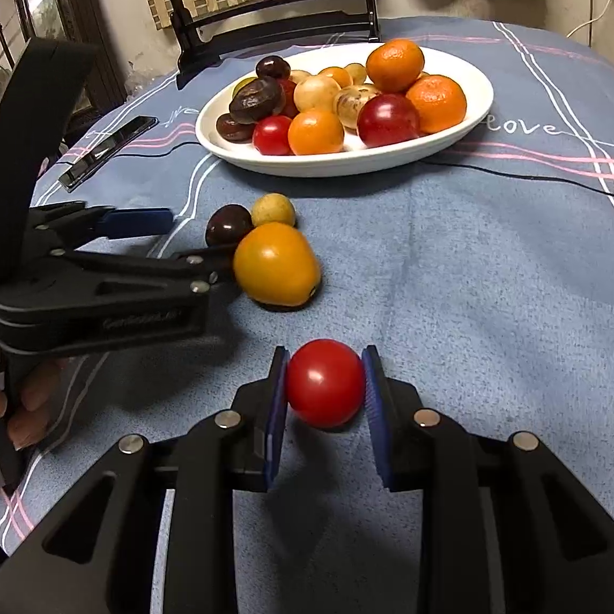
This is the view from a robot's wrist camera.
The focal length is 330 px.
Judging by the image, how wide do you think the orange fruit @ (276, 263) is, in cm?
About 3.7 cm across.
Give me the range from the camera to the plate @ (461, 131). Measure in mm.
The plate @ (461, 131) sits about 177 mm away.
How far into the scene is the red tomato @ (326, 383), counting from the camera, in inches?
Around 4.0 in.
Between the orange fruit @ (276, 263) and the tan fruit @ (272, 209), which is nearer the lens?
The orange fruit is closer to the camera.
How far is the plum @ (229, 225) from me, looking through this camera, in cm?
Close to 17.3 cm.
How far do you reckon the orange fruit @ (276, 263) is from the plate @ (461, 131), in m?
About 0.137 m apart.
